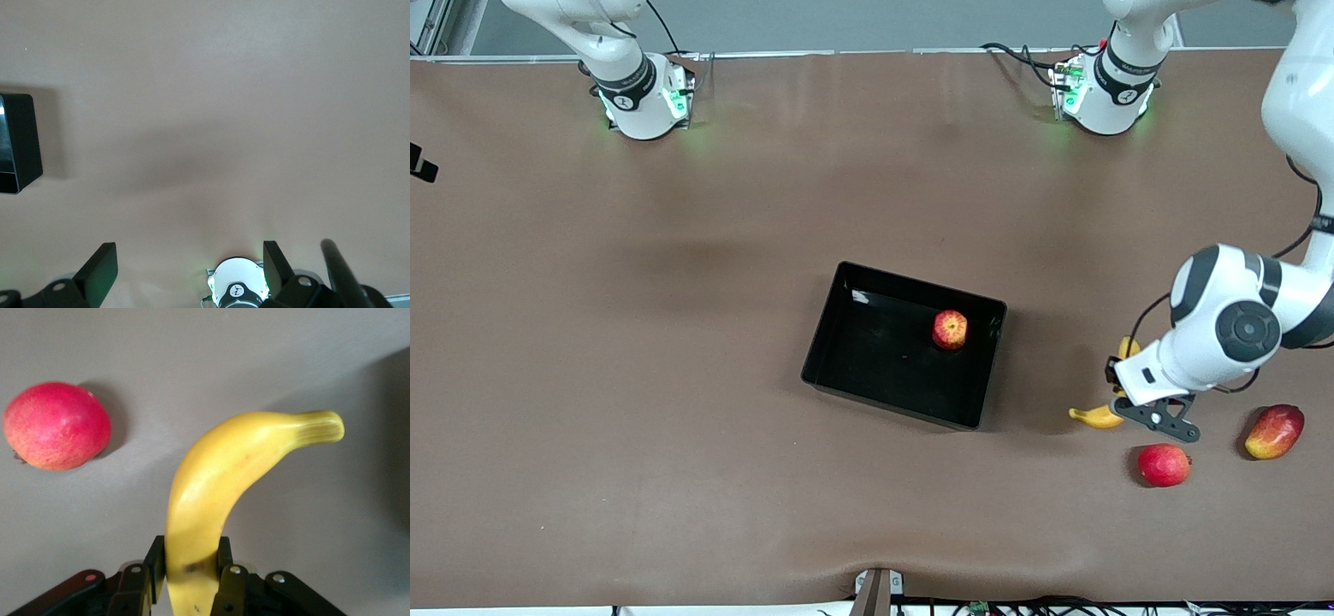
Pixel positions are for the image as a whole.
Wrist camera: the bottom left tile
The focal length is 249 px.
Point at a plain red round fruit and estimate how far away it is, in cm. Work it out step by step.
Position in the image: (56, 425)
Edge pixels: (16, 452), (96, 398)
Span in pixels = √((96 - 16)² + (452 - 398)²) = 97 px
True span ≈ 7.5 cm
Distance = focal length × true span / span in pixels = 249 × 7.5 / 97 = 19.3 cm
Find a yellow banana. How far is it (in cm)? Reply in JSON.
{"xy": [240, 458], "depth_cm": 12.4}
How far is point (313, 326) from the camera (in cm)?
22.9
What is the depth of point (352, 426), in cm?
24.2
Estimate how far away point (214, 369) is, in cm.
23.9
